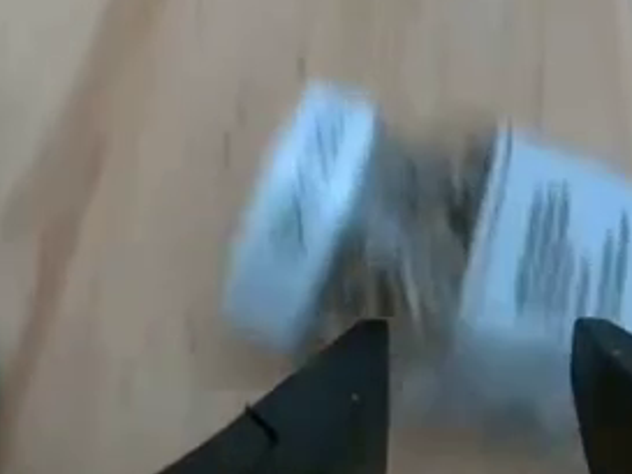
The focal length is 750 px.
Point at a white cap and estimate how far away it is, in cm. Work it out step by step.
Position in the image: (313, 179)
Endpoints: (253, 196), (346, 232)
Size in the image = sqrt((346 - 253)**2 + (232 - 196)**2) = 100 px
Actual size ~ 1.5 cm
Depth = focal length * actual size / size in the image = 750 * 1.5 / 100 = 11.2 cm
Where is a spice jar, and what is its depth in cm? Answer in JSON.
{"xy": [473, 234], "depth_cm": 11.3}
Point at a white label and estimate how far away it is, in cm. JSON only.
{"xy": [596, 248], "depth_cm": 11.9}
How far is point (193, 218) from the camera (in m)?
0.15
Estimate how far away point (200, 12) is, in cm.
16.7
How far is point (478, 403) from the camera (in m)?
0.11
